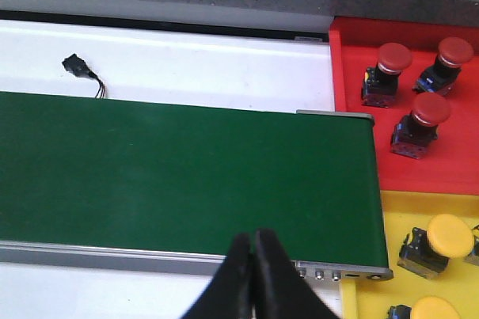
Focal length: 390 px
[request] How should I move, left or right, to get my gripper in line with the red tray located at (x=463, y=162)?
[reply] right
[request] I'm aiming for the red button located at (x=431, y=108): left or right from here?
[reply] right
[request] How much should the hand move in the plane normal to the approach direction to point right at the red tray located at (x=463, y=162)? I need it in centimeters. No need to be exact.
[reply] right by 24 cm, down by 9 cm
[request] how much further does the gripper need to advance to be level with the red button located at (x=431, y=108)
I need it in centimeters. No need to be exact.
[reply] 28 cm
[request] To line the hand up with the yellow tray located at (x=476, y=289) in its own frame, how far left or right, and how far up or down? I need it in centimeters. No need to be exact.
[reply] right by 21 cm, down by 18 cm
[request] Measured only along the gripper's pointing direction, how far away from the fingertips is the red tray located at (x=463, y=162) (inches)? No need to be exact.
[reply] 12 in
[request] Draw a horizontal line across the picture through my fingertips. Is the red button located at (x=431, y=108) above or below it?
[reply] above
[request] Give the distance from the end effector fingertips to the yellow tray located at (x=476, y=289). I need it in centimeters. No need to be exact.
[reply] 34 cm
